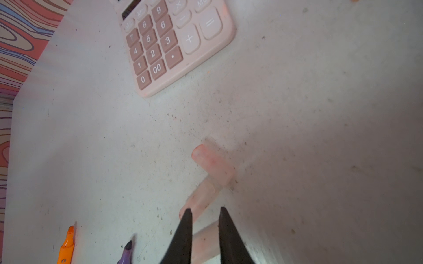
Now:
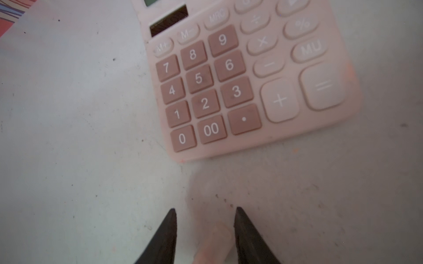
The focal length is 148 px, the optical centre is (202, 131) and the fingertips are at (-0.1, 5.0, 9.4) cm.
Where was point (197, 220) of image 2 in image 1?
[158, 132]
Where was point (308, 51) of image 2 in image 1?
[201, 3]
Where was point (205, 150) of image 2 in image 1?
[156, 84]
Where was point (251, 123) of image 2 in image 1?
[176, 57]
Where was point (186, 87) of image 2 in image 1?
[143, 46]
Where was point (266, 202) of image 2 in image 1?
[193, 109]
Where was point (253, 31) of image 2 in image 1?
[174, 0]
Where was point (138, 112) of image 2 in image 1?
[125, 76]
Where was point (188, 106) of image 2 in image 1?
[145, 58]
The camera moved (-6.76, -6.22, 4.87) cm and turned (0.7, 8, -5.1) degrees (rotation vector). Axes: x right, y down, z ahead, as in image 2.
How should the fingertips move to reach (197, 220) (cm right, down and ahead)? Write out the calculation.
Same point in image 1: (158, 132)
Lens distortion: small
With the camera's turn undone = (158, 132) rotated by (-0.7, -8, 5.1) degrees = (134, 129)
Parallax in y = 129 - 220 = -91 px
Pixels from centre = 129 - 131 = -2 px
Depth = (focal length * move down - pixels from centre * move ahead) / parallax = (148 * (-6.22) - (-2) * 4.87) / (-91) = (-920.56 - (-9.74)) / (-91) = -910.82 / (-91) = 10.0 cm
Right of the camera ~ -0.4 cm
Down from the camera ~ 5.7 cm
From the fingertips = (right, down, depth) - fingertips = (-0.4, 5.7, 10.0) - (-0.1, 5.0, 9.4) = (-0.3, 0.7, 0.6) cm
If I closed now, would that point be between the fingertips? yes
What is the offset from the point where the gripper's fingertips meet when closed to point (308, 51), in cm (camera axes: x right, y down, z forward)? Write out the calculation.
Same point in image 1: (201, 3)
Lens distortion: small
With the camera's turn undone = (201, 3) rotated by (-0.7, -8, 5.1) degrees = (192, 5)
Parallax in x = 192 - 308 = -116 px
Pixels from centre = 192 - 202 = -10 px
Depth = (focal length * move right - pixels from centre * move ahead) / parallax = (148 * (-6.76) - (-10) * 4.87) / (-116) = (-1000.48 - (-48.7)) / (-116) = -951.78 / (-116) = 8.2 cm
Right of the camera ~ 5.9 cm
Down from the camera ~ -4.2 cm
From the fingertips = (right, down, depth) - fingertips = (5.9, -4.2, 8.2) - (-0.1, 5.0, 9.4) = (6.0, -9.2, -1.2) cm
If I closed now, would that point be between the fingertips? no
